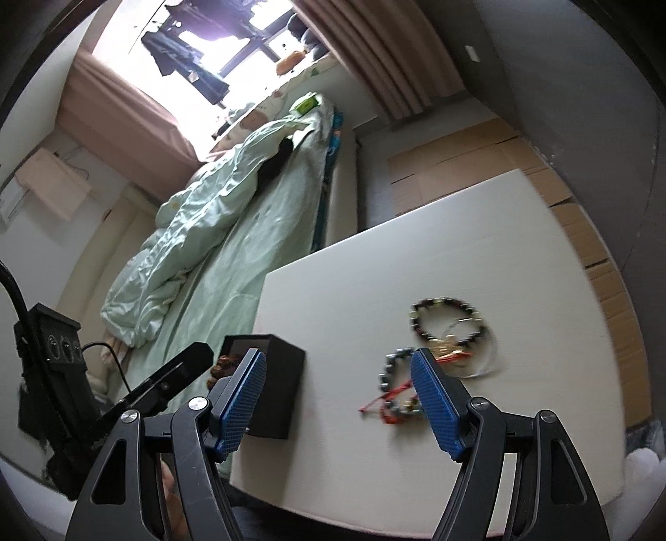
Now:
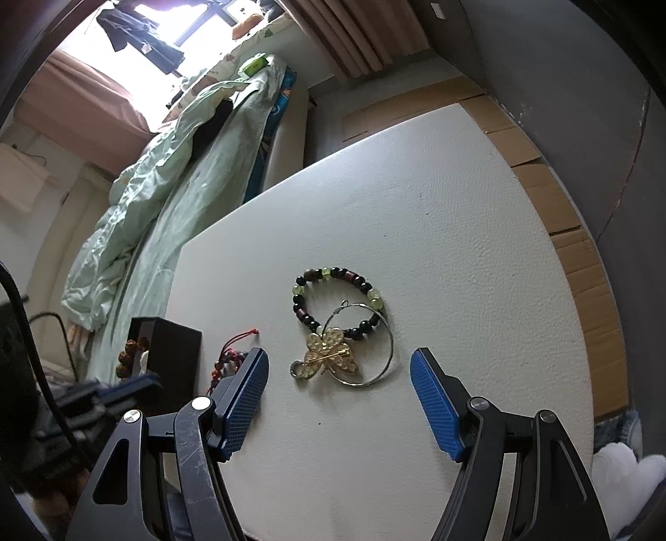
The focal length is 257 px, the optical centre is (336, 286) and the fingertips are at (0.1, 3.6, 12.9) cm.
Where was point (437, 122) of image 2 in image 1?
[505, 186]
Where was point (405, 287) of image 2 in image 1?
[497, 311]
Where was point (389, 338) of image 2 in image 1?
[489, 346]
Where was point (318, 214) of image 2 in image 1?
[421, 256]
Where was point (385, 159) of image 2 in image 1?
[469, 215]
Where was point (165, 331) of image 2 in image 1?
[278, 349]
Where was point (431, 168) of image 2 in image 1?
[505, 224]
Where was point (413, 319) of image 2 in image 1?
[501, 337]
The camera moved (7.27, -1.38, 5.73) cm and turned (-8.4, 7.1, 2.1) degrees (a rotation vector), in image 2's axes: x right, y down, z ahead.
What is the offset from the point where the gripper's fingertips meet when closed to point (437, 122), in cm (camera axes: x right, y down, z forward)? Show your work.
Match in image 1: (505, 186)
Lens distortion: too large to triangulate
Depth ≈ 17.8 cm
Right of the camera ≈ 8.8 cm
Down from the camera ≈ -14.3 cm
Offset = (right, down, depth) - fingertips = (8.8, -14.3, 17.8) - (0.1, 3.6, 12.9) = (8.7, -17.9, 4.9) cm
Between the fingers? no
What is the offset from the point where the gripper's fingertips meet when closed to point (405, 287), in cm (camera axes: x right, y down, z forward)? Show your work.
Match in image 1: (497, 311)
Lens distortion: too large to triangulate
Depth ≈ 14.9 cm
Right of the camera = (x - centre x) * depth / focal length = (405 - 336) * 14.9 / 257 = 4.0 cm
Down from the camera = (y - centre y) * depth / focal length = (287 - 286) * 14.9 / 257 = 0.1 cm
Offset = (right, down, depth) - fingertips = (4.0, 0.1, 14.9) - (0.1, 3.6, 12.9) = (3.9, -3.5, 2.0) cm
Between the fingers? no
